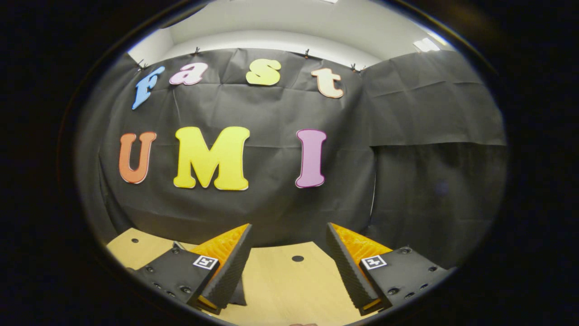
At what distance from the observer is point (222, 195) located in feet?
1.95

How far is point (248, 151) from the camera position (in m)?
0.62

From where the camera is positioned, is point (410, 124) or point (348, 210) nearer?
point (410, 124)

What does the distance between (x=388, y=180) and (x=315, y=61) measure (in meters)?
0.95

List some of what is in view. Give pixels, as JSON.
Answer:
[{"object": "table", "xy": [289, 290]}]

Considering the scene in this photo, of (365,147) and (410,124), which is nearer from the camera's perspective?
(410,124)

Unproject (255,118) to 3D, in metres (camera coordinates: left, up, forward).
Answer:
(0.161, 0.251, 0.630)

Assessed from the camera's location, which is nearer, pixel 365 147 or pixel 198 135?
pixel 198 135

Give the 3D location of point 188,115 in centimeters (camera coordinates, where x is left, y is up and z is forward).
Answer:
(48.5, 27.3, 52.5)

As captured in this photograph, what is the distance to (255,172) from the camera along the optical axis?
629 mm

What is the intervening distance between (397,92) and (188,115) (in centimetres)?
106.5

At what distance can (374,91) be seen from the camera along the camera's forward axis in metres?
0.66

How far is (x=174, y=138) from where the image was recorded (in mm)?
512

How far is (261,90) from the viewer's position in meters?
0.64

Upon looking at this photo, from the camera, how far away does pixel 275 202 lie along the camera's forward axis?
2.186 feet

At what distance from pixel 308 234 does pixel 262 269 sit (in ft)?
1.18

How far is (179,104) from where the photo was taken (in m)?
0.50

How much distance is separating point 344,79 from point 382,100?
290 mm
